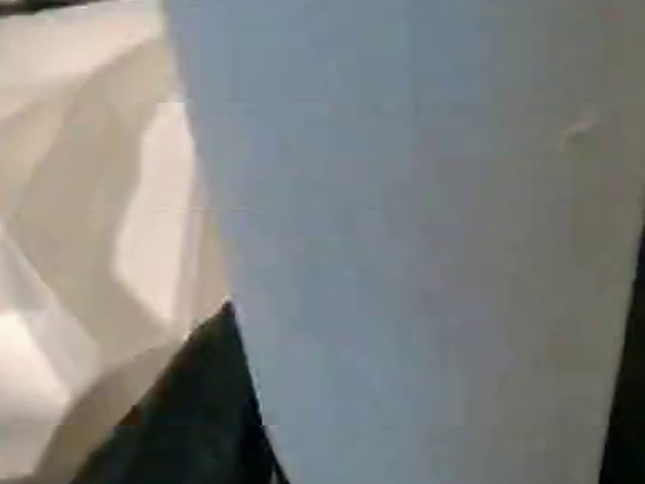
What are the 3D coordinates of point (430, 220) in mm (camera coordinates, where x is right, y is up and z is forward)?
(8, 2, 50)

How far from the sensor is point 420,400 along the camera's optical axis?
5.8 cm

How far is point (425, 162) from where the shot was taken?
0.05 m

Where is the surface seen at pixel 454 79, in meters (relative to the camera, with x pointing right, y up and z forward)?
(0.009, 0.011, 0.045)

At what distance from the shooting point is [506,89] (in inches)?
1.79

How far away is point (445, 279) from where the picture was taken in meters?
0.05

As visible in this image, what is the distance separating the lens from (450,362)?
0.183 feet

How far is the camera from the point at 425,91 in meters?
0.04

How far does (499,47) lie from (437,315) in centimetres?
2.2

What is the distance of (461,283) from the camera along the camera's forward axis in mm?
52

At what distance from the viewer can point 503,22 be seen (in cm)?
4.3

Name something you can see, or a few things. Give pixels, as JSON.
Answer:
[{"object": "upright leg", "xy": [417, 197]}]
